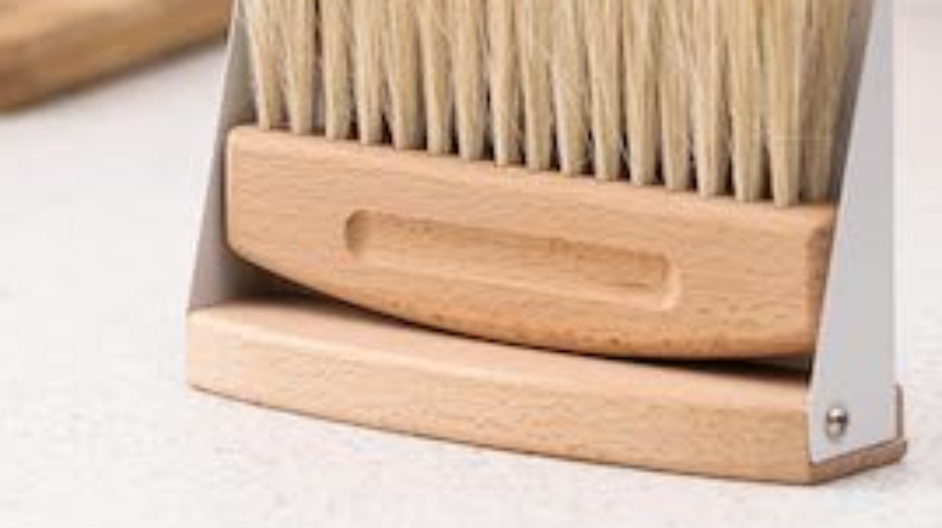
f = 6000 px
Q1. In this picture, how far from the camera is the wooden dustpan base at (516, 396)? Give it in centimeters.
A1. 131.8 cm

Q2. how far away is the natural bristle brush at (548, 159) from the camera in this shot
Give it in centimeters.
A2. 133.9 cm

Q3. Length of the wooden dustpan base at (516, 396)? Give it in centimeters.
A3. 15.9 cm

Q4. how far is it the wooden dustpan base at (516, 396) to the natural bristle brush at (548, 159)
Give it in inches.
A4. 2.2 in

